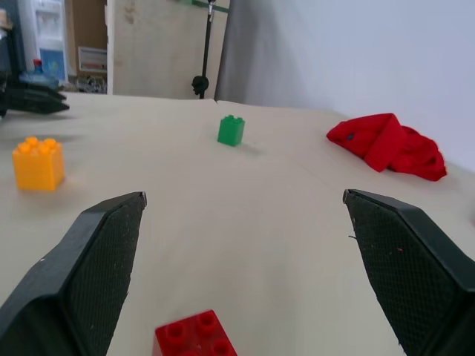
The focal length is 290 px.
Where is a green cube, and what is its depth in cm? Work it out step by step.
Position in the image: (231, 127)
Edge pixels: (228, 144), (233, 117)
Span in pixels = sqrt((233 - 228)**2 + (144 - 117)**2) = 27 px
Physical span ~ 4.4 cm
Depth = focal length * physical span / span in pixels = 290 * 4.4 / 27 = 47.3 cm
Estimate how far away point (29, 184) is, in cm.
26.9
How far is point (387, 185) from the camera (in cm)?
45.8
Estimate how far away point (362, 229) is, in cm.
9.1
